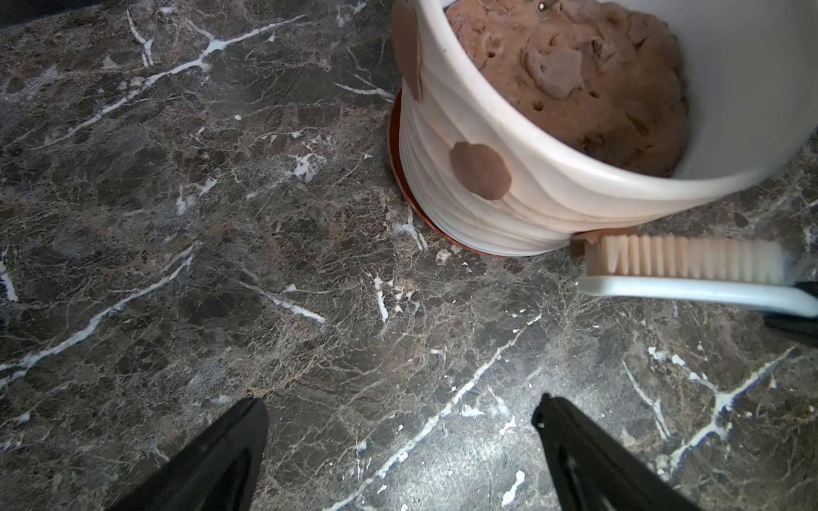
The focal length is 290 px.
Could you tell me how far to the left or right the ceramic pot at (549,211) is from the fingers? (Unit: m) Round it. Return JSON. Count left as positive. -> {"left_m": -0.07}
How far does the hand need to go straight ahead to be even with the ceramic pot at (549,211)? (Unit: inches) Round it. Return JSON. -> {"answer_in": 3}
